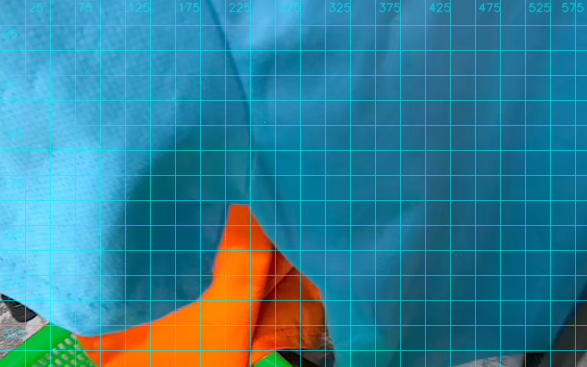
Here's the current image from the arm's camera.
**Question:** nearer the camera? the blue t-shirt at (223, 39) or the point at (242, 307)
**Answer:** blue t-shirt at (223, 39)

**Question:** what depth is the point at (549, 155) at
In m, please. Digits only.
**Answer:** 0.311

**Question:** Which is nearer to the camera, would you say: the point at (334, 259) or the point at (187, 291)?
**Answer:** point at (187, 291)

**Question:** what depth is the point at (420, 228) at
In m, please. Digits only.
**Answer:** 0.227

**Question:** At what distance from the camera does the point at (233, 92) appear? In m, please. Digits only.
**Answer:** 0.143

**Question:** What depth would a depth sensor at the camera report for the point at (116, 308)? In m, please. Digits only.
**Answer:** 0.147

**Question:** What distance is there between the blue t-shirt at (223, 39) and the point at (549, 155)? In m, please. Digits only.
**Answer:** 0.248

